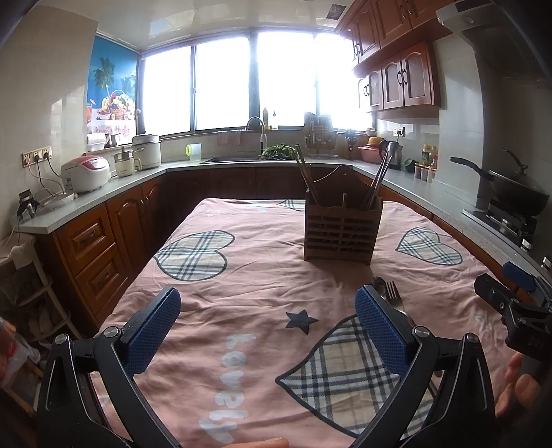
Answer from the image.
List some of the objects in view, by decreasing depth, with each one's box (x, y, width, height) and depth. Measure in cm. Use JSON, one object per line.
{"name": "green leafy vegetable", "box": [262, 143, 34, 17], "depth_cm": 167.2}
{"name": "white rice cooker", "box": [131, 134, 30, 36], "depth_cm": 147.3}
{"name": "white electric pot", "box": [114, 151, 28, 26], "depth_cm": 129.2}
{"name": "brown wooden utensil holder", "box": [304, 190, 79, 75], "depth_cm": 39.3}
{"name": "silver fork", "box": [385, 281, 31, 46], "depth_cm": 29.8}

